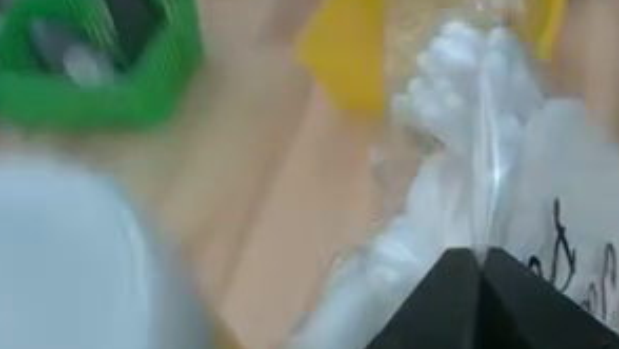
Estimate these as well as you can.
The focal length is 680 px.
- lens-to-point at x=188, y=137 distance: 48.8 centimeters.
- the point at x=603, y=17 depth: 45.9 centimeters.
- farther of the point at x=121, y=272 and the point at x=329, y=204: The point at x=329, y=204.
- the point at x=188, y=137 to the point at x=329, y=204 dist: 12.7 centimeters.
